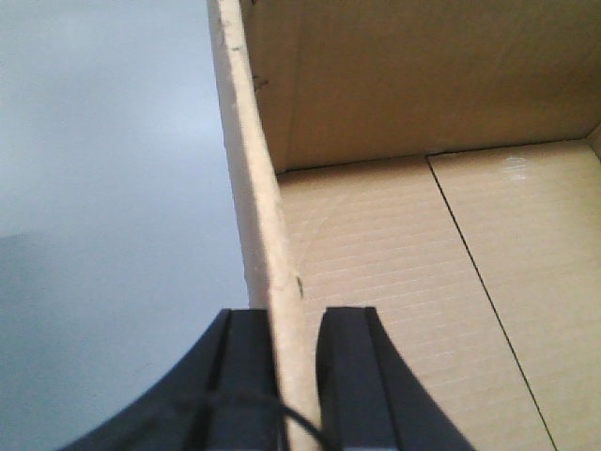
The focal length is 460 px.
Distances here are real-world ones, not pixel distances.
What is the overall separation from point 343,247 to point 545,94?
0.595ft

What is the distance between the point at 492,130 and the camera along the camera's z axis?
0.359 meters

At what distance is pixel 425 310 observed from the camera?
30.5cm

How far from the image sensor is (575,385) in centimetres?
29.1

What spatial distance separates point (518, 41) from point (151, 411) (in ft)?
0.975

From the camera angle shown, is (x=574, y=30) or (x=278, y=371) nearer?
(x=278, y=371)

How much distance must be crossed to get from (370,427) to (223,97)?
11.7 centimetres

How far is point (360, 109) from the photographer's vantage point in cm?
30.6

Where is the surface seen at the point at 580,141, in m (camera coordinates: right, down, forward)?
(0.247, -0.055, 0.399)

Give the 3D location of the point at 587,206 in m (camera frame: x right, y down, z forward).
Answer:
(0.230, 0.000, 0.363)

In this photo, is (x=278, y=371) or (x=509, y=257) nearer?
(x=278, y=371)

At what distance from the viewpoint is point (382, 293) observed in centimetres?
30.5

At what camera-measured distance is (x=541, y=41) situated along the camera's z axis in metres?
0.292

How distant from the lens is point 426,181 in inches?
14.09

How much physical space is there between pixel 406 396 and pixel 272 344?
0.027 meters

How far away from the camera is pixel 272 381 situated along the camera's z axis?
85mm

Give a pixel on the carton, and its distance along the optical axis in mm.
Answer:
[404,283], 312 mm
